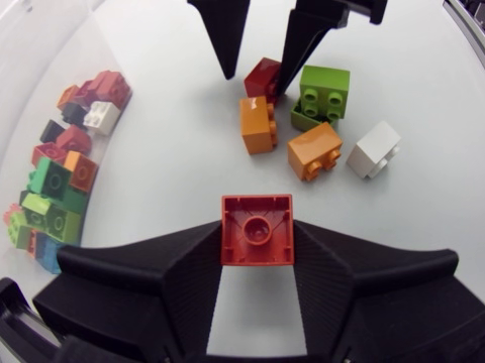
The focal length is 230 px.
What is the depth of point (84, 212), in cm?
17.6
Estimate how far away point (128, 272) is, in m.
0.037
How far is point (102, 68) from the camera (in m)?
0.173
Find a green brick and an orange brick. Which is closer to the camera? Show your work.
Green brick: at (323, 81), depth: about 13.3 cm
Orange brick: at (257, 110), depth: about 15.7 cm
Depths: 13.3 < 15.7
Closer to the camera: green brick
